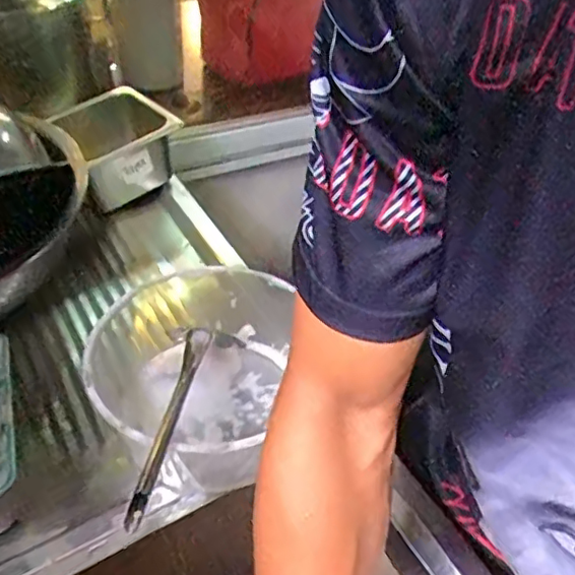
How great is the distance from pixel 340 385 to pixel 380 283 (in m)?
0.074

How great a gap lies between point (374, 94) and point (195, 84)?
1.250 m

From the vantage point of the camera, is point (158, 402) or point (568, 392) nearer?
point (568, 392)

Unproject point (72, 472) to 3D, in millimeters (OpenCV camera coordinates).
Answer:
(-202, 175, 578)

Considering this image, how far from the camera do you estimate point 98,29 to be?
1034mm

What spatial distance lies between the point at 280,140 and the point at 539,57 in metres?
0.992

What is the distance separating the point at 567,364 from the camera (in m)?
0.303

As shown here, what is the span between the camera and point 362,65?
251mm

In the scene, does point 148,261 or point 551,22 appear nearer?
point 551,22

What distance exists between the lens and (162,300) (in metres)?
0.885

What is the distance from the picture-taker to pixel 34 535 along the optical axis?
540 mm

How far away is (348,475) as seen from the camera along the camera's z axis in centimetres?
36.2

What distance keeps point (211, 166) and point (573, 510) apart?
87.6 cm

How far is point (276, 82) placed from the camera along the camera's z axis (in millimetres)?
1371

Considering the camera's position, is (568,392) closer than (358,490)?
Yes

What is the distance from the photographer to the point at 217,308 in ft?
3.139

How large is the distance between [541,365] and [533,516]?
13.0cm

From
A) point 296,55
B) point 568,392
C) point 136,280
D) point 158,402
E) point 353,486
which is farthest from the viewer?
point 296,55

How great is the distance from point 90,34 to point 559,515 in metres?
0.971

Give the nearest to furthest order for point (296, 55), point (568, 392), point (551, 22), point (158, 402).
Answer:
1. point (551, 22)
2. point (568, 392)
3. point (158, 402)
4. point (296, 55)

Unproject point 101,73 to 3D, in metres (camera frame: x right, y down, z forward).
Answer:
(-0.336, -0.385, 1.107)

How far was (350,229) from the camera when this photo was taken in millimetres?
293

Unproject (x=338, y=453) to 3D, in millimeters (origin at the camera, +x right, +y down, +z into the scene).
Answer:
(30, 97, 359)
